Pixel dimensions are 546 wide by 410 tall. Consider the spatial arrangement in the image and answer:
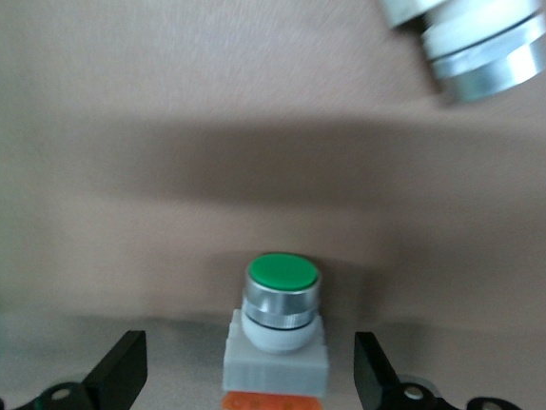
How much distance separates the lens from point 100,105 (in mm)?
127

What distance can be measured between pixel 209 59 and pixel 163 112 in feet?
0.08

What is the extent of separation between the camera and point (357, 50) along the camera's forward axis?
0.12 meters

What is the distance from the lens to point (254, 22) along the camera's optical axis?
0.12 metres

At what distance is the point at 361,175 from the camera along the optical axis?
13.3 centimetres

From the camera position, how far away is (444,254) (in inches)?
5.63

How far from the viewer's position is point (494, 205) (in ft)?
0.45

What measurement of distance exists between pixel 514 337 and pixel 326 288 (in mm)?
84

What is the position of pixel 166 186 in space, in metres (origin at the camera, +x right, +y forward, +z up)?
(-0.039, 0.136, 0.007)

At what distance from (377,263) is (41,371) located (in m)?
0.15

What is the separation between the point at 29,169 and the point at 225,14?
0.294 feet

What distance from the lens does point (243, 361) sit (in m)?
0.13

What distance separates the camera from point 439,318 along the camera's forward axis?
0.15m

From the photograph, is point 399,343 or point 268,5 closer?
point 268,5

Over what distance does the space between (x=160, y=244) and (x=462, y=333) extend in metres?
0.13

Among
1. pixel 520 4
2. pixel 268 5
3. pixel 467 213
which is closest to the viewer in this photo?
pixel 520 4

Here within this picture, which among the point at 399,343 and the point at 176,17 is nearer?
the point at 176,17

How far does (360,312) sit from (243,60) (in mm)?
107

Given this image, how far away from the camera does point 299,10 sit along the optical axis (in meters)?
0.12

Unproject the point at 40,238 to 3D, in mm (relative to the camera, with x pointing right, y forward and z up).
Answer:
(-90, 142, -13)

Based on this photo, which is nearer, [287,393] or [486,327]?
[287,393]

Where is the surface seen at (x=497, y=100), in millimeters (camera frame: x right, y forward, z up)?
(77, 125, 36)

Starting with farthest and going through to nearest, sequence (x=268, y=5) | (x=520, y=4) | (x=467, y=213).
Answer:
(x=467, y=213) → (x=268, y=5) → (x=520, y=4)
